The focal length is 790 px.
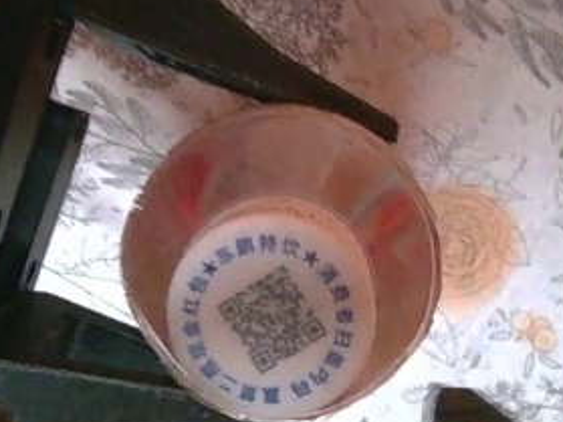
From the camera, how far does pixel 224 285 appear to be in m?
0.109

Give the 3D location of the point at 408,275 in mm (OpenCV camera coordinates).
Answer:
(24, 12, 156)

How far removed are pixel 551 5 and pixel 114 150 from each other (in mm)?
171

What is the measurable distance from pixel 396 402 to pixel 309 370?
0.662 feet

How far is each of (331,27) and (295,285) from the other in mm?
202

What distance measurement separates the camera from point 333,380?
111 mm

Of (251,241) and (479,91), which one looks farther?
(479,91)

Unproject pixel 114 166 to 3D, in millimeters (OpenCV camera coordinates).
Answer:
(-64, -17, 297)

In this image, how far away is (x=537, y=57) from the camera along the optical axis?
0.294 m

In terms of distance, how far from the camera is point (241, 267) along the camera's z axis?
0.356ft

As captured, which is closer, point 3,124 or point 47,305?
point 3,124

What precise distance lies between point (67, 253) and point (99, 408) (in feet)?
0.493

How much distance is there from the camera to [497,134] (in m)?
0.296

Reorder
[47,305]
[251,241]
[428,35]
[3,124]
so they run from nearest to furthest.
[251,241]
[3,124]
[47,305]
[428,35]

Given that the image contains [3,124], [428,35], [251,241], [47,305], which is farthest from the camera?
[428,35]

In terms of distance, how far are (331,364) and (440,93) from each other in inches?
7.97

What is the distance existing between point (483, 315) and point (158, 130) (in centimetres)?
13.9

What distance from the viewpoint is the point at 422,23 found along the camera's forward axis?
0.964 feet

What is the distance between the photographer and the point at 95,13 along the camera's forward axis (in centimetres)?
14.2

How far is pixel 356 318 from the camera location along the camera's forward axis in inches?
4.34

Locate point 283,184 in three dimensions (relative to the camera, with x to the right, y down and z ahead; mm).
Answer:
(0, -5, 155)

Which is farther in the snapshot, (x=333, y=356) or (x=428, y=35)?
(x=428, y=35)

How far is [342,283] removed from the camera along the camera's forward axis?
109mm
